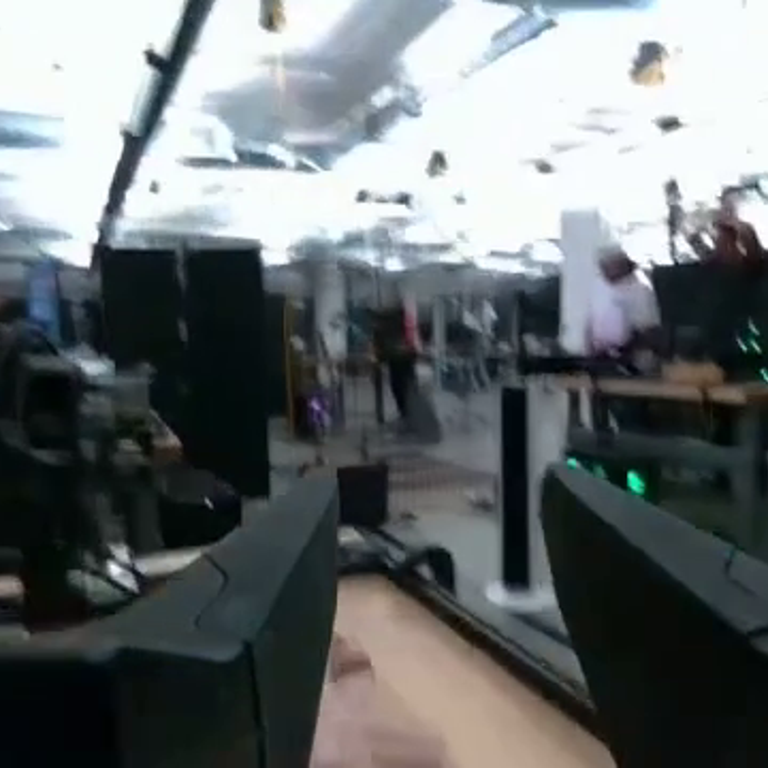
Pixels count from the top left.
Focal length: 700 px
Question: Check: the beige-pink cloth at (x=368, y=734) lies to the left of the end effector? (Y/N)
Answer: Y

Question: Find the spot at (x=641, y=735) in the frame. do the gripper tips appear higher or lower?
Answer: higher

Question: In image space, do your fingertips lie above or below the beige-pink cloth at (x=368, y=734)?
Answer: above

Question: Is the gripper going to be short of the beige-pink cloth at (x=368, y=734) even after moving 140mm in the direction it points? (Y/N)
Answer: Y

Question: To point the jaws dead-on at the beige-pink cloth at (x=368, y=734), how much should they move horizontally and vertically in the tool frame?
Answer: left: 13mm, down: 329mm

